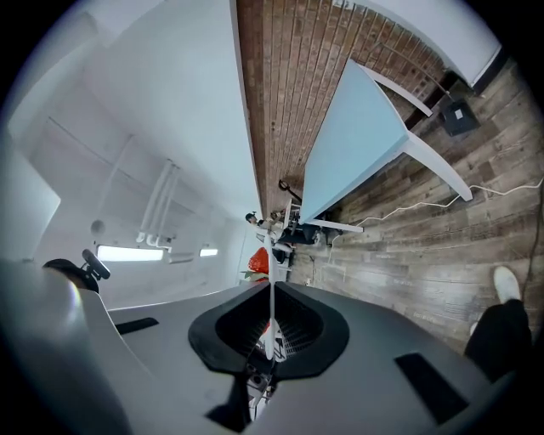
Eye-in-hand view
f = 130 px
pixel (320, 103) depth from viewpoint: 0.8 m
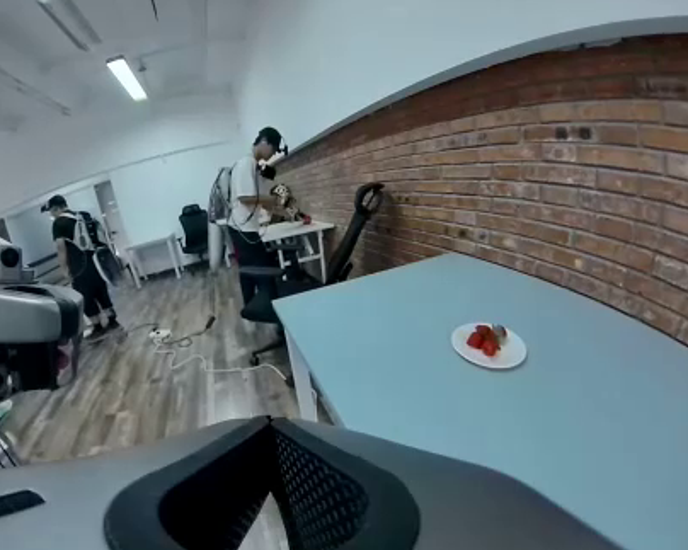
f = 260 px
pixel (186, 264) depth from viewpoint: 3.7 m
